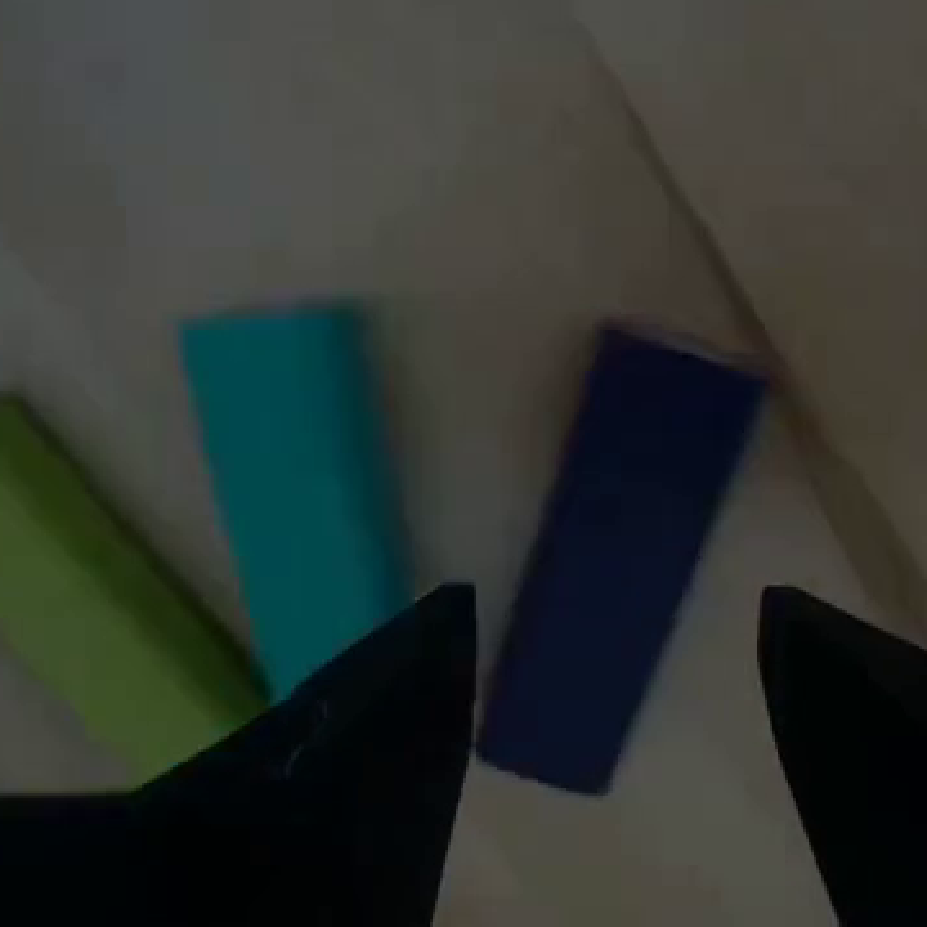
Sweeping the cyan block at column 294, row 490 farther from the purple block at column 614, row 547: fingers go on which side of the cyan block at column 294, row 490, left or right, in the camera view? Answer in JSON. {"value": "right"}
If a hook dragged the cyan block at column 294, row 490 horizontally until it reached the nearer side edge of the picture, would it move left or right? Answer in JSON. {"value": "left"}
